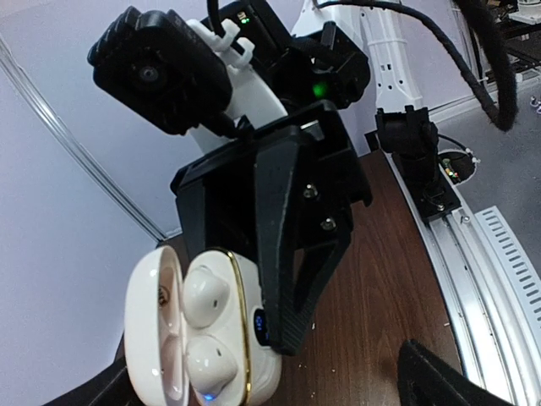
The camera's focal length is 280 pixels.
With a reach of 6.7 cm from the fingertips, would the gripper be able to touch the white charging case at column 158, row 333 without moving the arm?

yes

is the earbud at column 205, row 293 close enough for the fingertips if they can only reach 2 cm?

no

